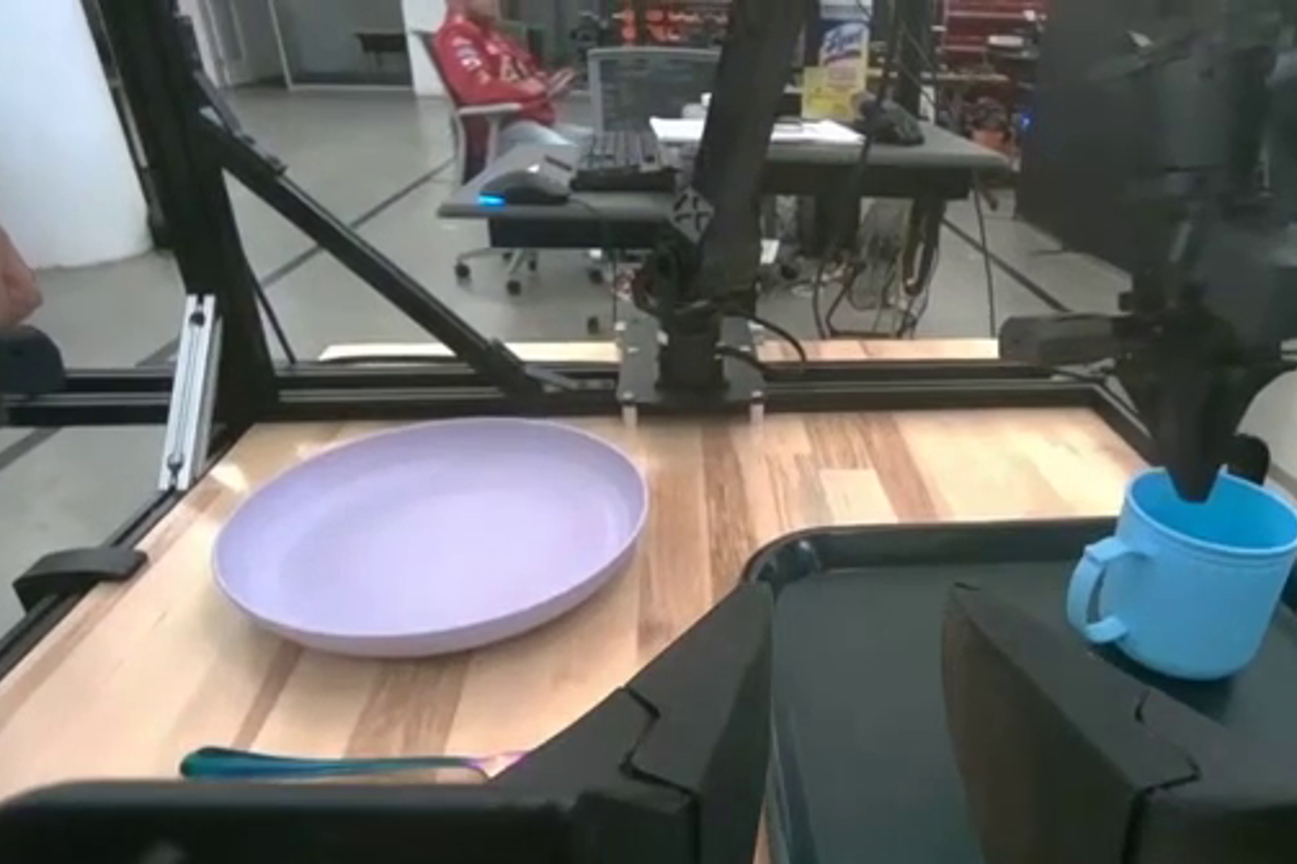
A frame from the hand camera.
In the real world, how wide is the cup?
A. 15.7 centimetres
B. 27.9 centimetres
C. 4.9 centimetres
D. 8.8 centimetres
D
